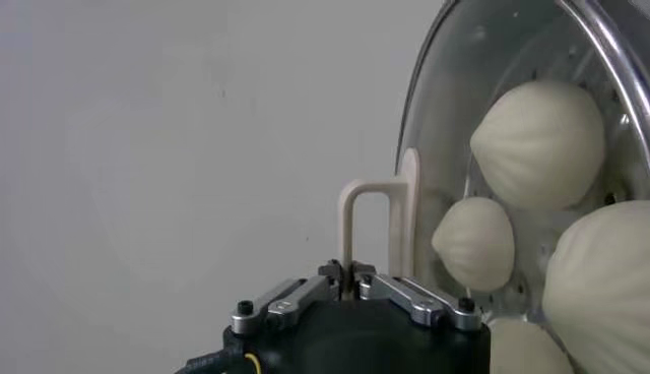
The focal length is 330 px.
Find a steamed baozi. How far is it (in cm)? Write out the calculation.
Position in the image: (538, 138)
Edge pixels: (537, 81), (537, 207)
Apparent span = 207 − 81 = 126 px
Actual span ≈ 7.0 cm
Distance = focal length × actual span / apparent span = 330 × 7.0 / 126 = 18.3 cm
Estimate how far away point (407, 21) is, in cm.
52.2
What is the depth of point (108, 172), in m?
0.53
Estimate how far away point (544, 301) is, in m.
0.14
